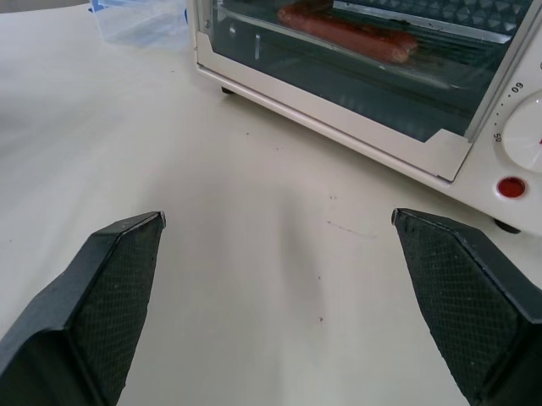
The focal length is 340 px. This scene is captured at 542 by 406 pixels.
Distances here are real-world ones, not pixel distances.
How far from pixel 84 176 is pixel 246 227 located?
13.3cm

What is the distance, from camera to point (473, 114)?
0.195 m

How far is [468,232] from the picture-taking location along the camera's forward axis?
7.5 cm

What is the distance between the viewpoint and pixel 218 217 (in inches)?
8.90

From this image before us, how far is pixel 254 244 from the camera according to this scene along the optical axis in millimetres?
211

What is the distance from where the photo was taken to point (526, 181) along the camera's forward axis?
0.613 feet

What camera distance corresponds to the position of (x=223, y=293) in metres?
0.183

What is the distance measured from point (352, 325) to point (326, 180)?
0.119 m

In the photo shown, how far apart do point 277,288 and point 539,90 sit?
169 mm

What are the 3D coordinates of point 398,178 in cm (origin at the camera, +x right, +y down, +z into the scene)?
(10.4, -2.0, 26.1)

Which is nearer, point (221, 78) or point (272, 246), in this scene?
point (272, 246)

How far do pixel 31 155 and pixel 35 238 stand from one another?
0.096 meters

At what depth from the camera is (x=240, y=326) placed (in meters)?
0.171

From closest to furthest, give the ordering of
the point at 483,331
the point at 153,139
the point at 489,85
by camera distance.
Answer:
the point at 483,331
the point at 489,85
the point at 153,139

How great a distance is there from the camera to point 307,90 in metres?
0.263

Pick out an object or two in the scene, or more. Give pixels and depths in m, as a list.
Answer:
- sausage tray (356, 38): 0.238 m
- red light (510, 186): 0.194 m

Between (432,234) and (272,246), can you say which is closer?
(432,234)

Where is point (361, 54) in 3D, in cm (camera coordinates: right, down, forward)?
(6.8, -10.6, 23.6)
